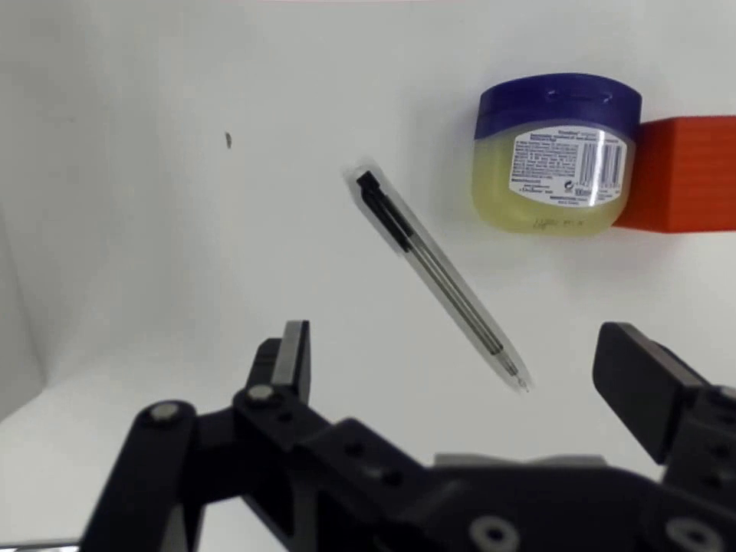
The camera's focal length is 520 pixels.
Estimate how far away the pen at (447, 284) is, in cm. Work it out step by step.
Real size ≈ 15.1 cm
Endpoints: (361, 174), (529, 389)
Size in the image = √((529 - 361)² + (389 - 174)²) = 273 px
Depth = focal length × real size / size in the image = 520 × 15.1 / 273 = 28.8 cm
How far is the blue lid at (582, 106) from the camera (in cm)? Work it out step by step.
Real size ≈ 6.9 cm
Endpoints: (480, 106), (640, 107)
Size in the image = √((640 - 480)² + (107 - 106)²) = 160 px
Depth = focal length × real size / size in the image = 520 × 6.9 / 160 = 22.4 cm
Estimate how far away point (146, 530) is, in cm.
7.6
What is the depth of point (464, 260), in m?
0.278
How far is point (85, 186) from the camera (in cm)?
26.1
